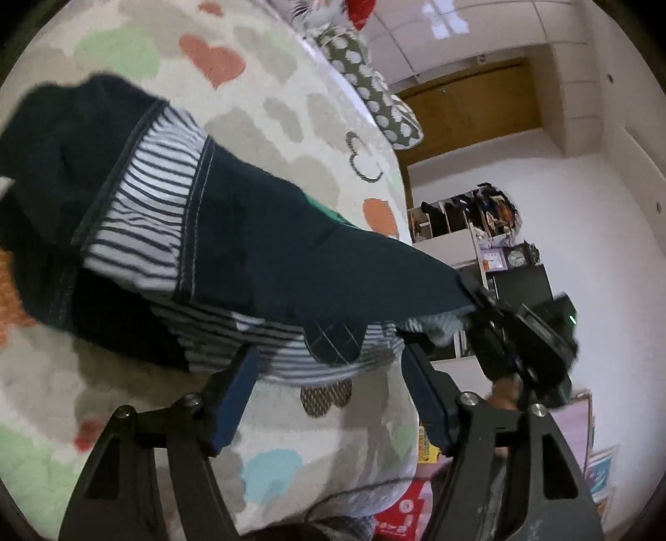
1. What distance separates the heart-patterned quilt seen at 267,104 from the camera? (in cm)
Approx. 24cm
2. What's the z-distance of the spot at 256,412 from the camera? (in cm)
Approx. 16cm
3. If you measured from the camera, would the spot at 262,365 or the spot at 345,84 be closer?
The spot at 262,365
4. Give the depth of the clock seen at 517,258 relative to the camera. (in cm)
Approx. 162cm
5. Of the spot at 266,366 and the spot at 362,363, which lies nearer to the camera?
The spot at 266,366
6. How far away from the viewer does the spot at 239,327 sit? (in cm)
Approx. 16cm
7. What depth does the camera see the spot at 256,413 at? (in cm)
Approx. 16cm
